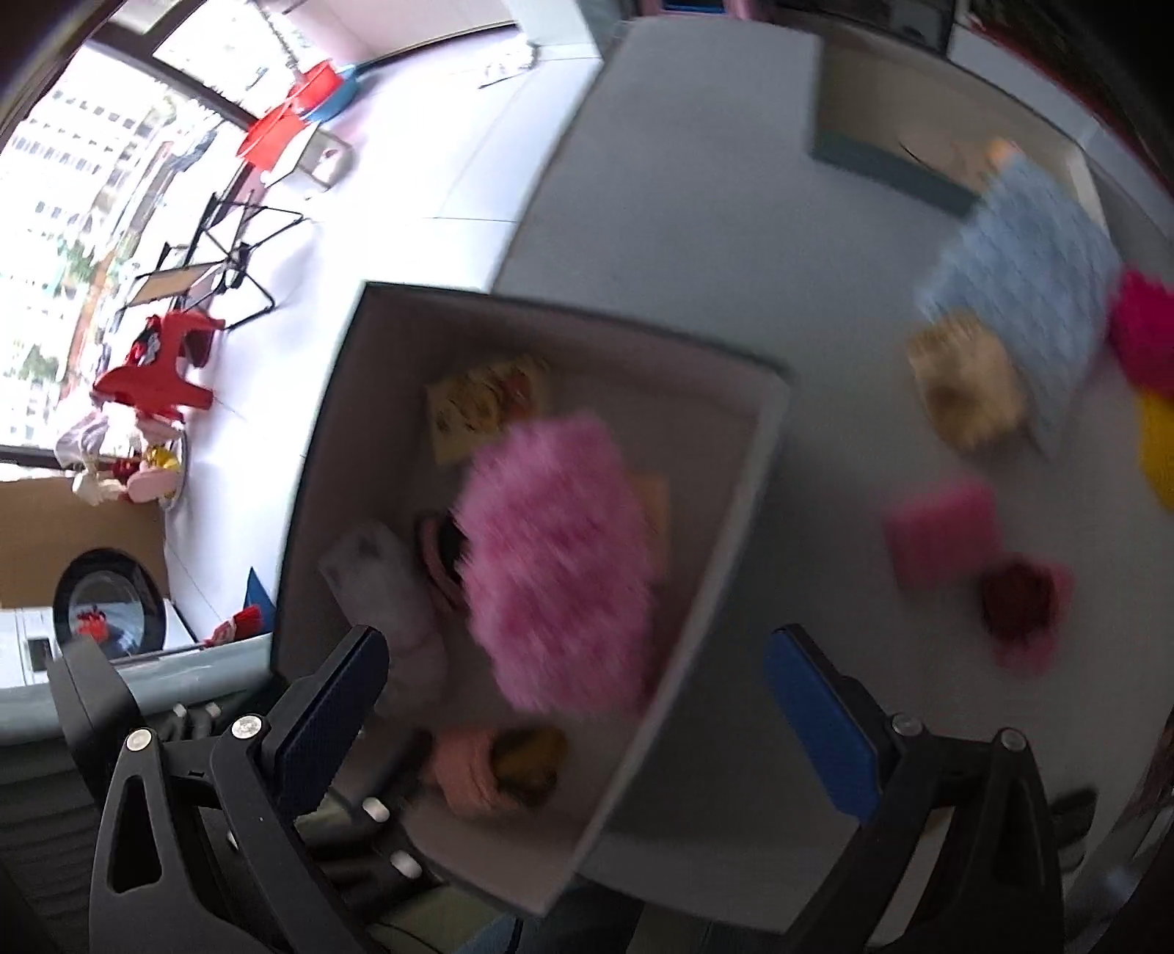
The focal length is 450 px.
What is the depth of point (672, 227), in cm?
24.6
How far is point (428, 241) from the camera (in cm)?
100.2
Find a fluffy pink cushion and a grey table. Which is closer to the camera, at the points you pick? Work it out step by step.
Fluffy pink cushion: at (558, 558), depth ≈ 17.5 cm
Grey table: at (734, 220), depth ≈ 23.3 cm
Comparison: 17.5 < 23.3
Answer: fluffy pink cushion
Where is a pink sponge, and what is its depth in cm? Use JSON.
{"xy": [943, 528], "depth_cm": 17.5}
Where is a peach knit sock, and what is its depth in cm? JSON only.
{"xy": [478, 764], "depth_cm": 20.8}
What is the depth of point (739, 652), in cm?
22.1
